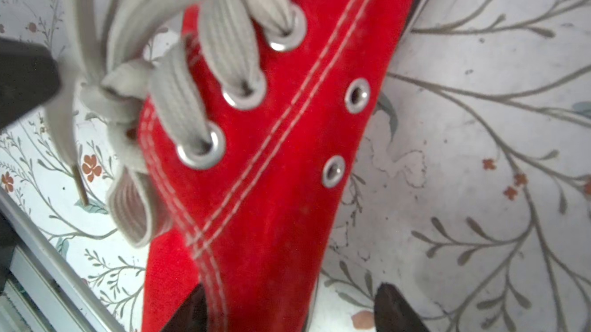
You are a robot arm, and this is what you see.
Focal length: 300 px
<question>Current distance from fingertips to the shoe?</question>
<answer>The shoe is located 6.2 centimetres from the end effector's fingertips.</answer>
